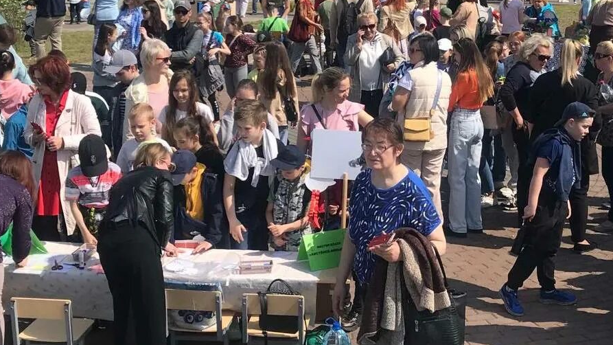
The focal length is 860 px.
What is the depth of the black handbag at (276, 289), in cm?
510.5
